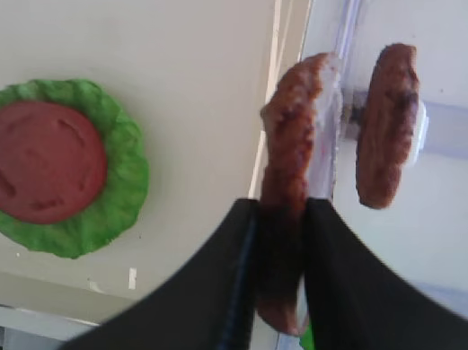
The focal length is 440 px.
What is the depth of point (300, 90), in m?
0.116
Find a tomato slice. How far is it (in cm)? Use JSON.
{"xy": [49, 157], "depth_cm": 27.7}
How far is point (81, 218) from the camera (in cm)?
28.7
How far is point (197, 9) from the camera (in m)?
0.286
